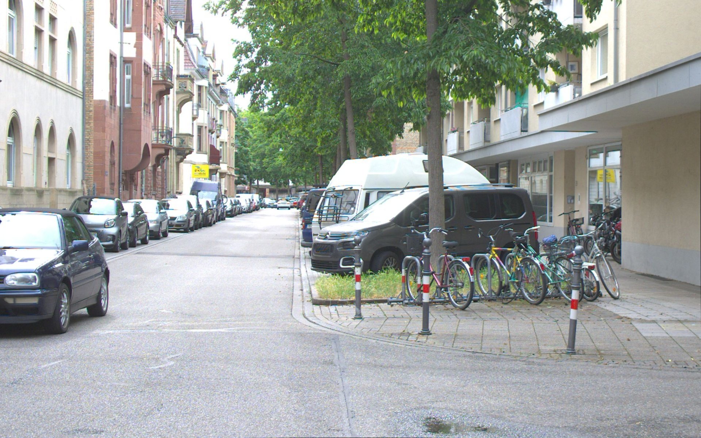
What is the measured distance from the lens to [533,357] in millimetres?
12196

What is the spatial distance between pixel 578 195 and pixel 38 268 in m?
26.5

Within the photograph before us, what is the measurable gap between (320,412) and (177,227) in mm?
40052

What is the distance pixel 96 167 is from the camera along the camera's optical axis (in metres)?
47.7

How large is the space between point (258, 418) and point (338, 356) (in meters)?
3.46

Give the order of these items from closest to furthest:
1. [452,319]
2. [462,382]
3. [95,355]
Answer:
[462,382] → [95,355] → [452,319]

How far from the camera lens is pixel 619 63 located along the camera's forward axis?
106 ft

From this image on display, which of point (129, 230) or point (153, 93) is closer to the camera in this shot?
point (129, 230)

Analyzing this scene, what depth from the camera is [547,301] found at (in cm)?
1730

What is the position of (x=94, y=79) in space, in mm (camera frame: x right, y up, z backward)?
(-9617, 5104, -47423)

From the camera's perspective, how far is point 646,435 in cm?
788

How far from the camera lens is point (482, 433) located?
784 cm

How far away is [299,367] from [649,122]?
15891 millimetres

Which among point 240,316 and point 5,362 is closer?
point 5,362

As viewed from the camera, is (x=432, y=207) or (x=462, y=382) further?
(x=432, y=207)

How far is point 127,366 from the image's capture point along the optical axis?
10.9 meters

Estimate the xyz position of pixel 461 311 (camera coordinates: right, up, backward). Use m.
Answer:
(1.48, -1.26, -16.34)

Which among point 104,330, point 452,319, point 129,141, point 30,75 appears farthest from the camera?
point 129,141

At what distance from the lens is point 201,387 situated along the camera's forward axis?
9.46 metres

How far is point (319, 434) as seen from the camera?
25.4ft

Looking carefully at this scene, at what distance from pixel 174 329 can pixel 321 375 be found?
409 centimetres

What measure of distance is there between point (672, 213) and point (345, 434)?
1695 cm

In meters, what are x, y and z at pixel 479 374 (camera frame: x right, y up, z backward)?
(1.12, -1.36, -10.69)
